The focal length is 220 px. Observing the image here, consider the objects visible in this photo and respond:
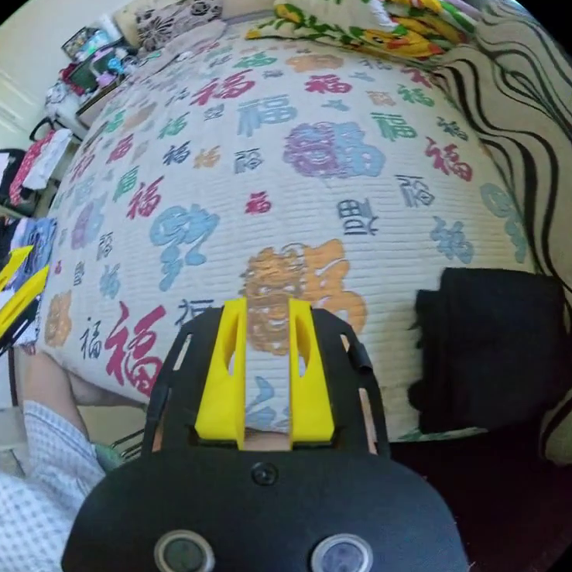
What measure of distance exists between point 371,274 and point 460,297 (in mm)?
122

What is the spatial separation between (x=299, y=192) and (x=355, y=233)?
0.355 ft

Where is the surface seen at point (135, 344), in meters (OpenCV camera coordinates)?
(-0.269, 0.100, 0.318)

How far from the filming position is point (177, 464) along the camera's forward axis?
1.51 inches

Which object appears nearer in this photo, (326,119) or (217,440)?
(217,440)

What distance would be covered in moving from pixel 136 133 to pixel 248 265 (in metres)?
0.63

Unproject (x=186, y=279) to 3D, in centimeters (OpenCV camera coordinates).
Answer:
(-15.9, -1.2, 32.6)

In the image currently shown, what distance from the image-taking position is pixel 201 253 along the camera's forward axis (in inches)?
13.05

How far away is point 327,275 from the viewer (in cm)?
29.1

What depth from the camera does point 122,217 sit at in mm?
392

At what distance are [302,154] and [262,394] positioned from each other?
0.39 meters

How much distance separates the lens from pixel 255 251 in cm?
31.6

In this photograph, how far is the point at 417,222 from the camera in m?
0.30

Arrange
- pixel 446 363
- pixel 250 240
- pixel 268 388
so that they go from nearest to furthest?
pixel 446 363 < pixel 268 388 < pixel 250 240

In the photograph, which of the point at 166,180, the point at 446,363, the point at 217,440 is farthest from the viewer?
the point at 166,180

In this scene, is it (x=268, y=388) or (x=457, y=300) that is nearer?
(x=457, y=300)

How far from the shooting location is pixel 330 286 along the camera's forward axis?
287 mm

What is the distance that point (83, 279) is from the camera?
1.247 feet

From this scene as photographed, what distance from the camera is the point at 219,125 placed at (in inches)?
15.93

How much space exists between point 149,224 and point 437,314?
0.49m

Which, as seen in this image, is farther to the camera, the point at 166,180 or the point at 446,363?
the point at 166,180

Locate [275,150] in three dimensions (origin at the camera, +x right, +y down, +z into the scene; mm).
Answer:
(-14, -248, 357)

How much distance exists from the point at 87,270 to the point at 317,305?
526mm
